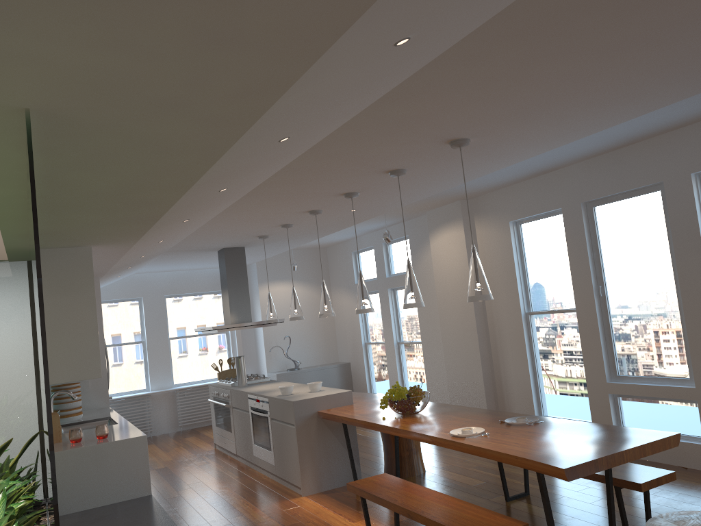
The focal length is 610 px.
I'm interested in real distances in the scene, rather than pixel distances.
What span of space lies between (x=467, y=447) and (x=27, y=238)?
10.1 ft

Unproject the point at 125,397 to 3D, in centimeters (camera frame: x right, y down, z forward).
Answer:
(-337, 202, 910)

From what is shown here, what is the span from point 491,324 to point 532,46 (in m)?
4.84

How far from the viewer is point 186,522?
16.3ft

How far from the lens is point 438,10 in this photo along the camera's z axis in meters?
1.73

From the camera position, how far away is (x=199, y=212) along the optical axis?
14.6 feet

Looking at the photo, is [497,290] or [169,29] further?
[497,290]

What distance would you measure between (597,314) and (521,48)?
3.82 m

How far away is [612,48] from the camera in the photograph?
253cm

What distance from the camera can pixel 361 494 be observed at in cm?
402

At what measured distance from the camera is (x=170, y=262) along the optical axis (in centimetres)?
849

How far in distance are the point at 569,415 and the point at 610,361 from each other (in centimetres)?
82

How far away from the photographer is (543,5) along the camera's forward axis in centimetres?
208

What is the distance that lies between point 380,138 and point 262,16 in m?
2.09

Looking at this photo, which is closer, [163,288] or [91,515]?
[91,515]

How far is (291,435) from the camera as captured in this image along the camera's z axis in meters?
5.47

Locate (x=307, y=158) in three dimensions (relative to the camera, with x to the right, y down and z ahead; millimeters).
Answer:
(-268, -644, 3743)

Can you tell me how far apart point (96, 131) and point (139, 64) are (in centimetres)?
58

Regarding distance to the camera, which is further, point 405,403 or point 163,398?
point 163,398

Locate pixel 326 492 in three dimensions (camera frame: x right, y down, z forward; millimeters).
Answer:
(-209, 2031, 5384)

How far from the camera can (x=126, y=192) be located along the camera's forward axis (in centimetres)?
299

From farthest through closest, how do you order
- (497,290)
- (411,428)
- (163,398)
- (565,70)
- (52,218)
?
(163,398)
(497,290)
(411,428)
(52,218)
(565,70)

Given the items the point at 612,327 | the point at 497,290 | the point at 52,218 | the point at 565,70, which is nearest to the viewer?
the point at 565,70
